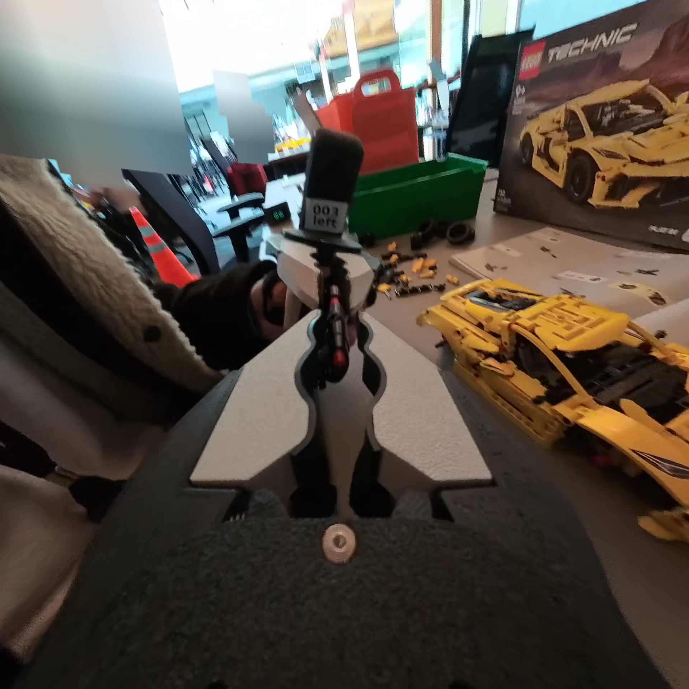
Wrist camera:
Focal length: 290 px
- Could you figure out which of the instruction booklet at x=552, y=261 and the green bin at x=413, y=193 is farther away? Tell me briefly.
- The green bin is the more distant one.
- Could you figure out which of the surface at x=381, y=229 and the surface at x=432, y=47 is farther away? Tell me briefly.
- The surface at x=432, y=47 is the more distant one.
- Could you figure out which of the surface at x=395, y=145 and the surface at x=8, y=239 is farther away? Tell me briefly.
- The surface at x=395, y=145 is the more distant one.
